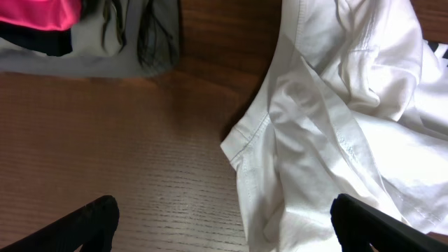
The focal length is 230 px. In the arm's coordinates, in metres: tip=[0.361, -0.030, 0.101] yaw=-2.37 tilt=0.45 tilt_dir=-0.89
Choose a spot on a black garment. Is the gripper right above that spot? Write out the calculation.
Black garment: at (50, 42)
Where the gripper would land: (219, 161)
Gap right in the image ≈ -0.107 m
Gap up in the image ≈ 0.084 m
Image right, in the arm's axes = (cos(yaw), sin(yaw)) = (cos(-2.37), sin(-2.37)) = (-0.717, -0.697)
Image up, in the arm's axes = (-sin(yaw), cos(yaw)) = (0.697, -0.717)
Move = gap right × image right + gap up × image up = -0.107 × (-0.717, -0.697) + 0.084 × (0.697, -0.717) = (0.135, 0.014) m
New position = tip + move = (0.361, -0.030) + (0.135, 0.014) = (0.496, -0.016) m
Distance to move = √(0.135² + 0.014²) = 0.136 m
Lined up (within 0.02 m)? 0.136 ≥ 0.02, so no
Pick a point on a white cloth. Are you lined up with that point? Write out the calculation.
White cloth: at (333, 136)
Where the gripper would land: (219, 161)
Gap right in the image ≈ 0.080 m
Gap up in the image ≈ 0.027 m
Image right, in the arm's axes = (cos(yaw), sin(yaw)) = (cos(-2.37), sin(-2.37)) = (-0.717, -0.697)
Image up, in the arm's axes = (-sin(yaw), cos(yaw)) = (0.697, -0.717)
Move = gap right × image right + gap up × image up = 0.080 × (-0.717, -0.697) + 0.027 × (0.697, -0.717) = (-0.039, -0.075) m
New position = tip + move = (0.361, -0.030) + (-0.039, -0.075) = (0.322, -0.105) m
Distance to move = √((-0.039)² + (-0.075)²) = 0.085 m
Lined up (within 0.02 m)? 0.085 ≥ 0.02, so no
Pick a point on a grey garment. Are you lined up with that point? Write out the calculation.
Grey garment: at (120, 66)
Where the gripper would land: (219, 161)
Gap right in the image ≈ -0.077 m
Gap up in the image ≈ 0.077 m
Image right, in the arm's axes = (cos(yaw), sin(yaw)) = (cos(-2.37), sin(-2.37)) = (-0.717, -0.697)
Image up, in the arm's axes = (-sin(yaw), cos(yaw)) = (0.697, -0.717)
Move = gap right × image right + gap up × image up = -0.077 × (-0.717, -0.697) + 0.077 × (0.697, -0.717) = (0.109, -0.002) m
New position = tip + move = (0.361, -0.030) + (0.109, -0.002) = (0.470, -0.032) m
Distance to move = √(0.109² + (-0.002)²) = 0.109 m
Lined up (within 0.02 m)? 0.109 ≥ 0.02, so no
